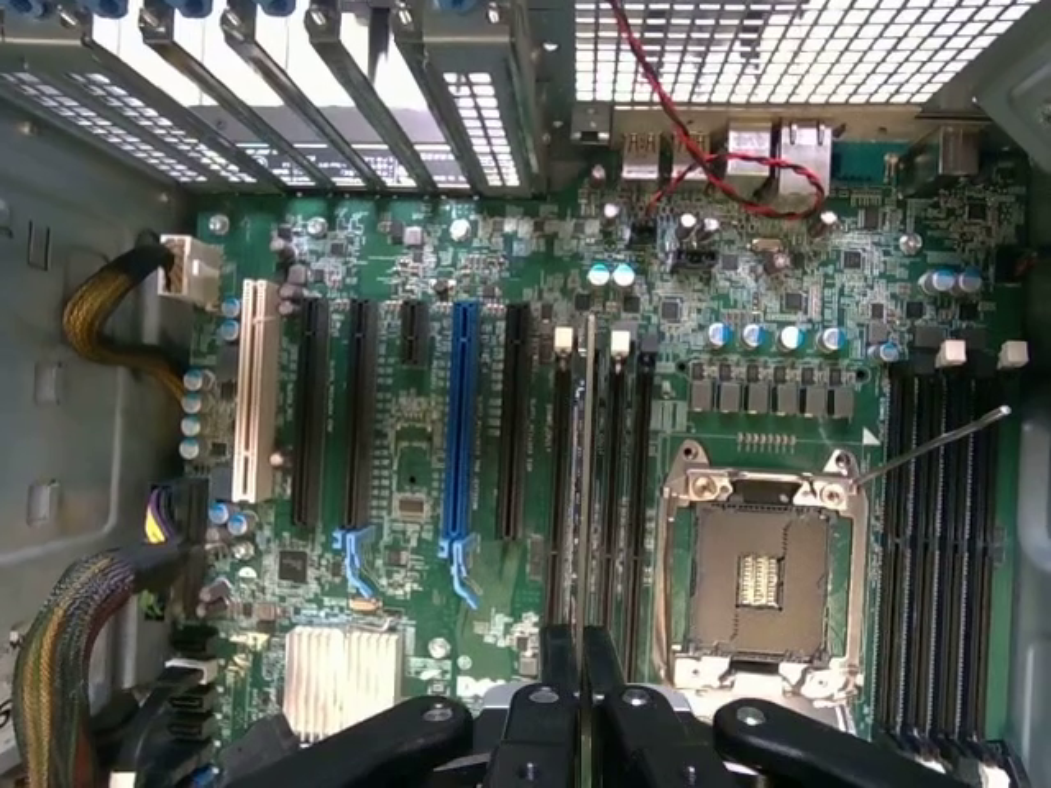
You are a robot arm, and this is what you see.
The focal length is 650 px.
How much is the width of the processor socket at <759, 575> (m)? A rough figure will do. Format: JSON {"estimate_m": 0.08}
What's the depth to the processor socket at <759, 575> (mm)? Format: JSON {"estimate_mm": 245}
